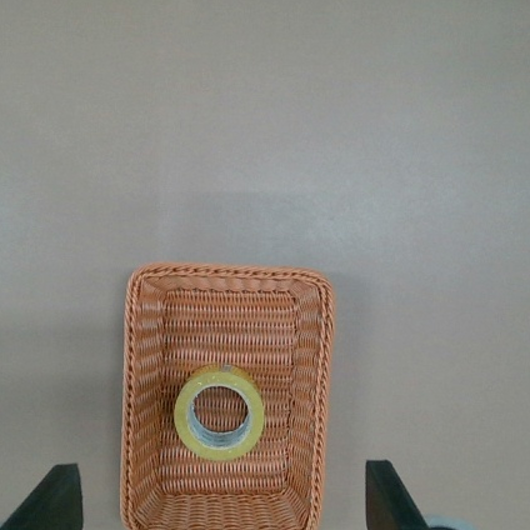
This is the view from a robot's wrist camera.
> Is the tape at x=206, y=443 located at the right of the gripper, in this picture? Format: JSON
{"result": false}
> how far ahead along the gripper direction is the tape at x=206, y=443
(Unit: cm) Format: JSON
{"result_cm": 41.2}
